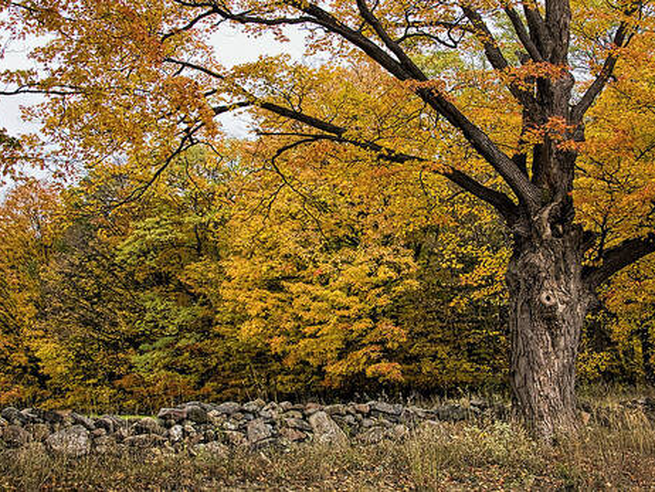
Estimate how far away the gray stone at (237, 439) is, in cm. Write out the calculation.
Edge pixels: (224, 437), (246, 437)
Physical size: about 34.4 cm
Size in pixels = 246 - 224 = 22 px
Focal length: about 520 px
Depth = focal length * physical size / size in pixels = 520 * 34.4 / 22 = 813.1 cm
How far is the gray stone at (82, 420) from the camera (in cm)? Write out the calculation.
Edge pixels: (70, 415), (95, 427)
Physical size: about 40.1 cm
Size in pixels = sqrt((95 - 70)^2 + (427 - 415)^2) = 28 px
Depth = focal length * physical size / size in pixels = 520 * 40.1 / 28 = 744.7 cm
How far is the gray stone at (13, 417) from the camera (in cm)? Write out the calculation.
Edge pixels: (1, 411), (29, 420)
Physical size: about 39.8 cm
Size in pixels = sqrt((29 - 1)^2 + (420 - 411)^2) = 29 px
Depth = focal length * physical size / size in pixels = 520 * 39.8 / 29 = 713.7 cm
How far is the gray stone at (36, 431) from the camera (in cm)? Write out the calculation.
Edge pixels: (25, 430), (51, 430)
Physical size: about 34.7 cm
Size in pixels = 51 - 25 = 26 px
Depth = focal length * physical size / size in pixels = 520 * 34.7 / 26 = 694.0 cm
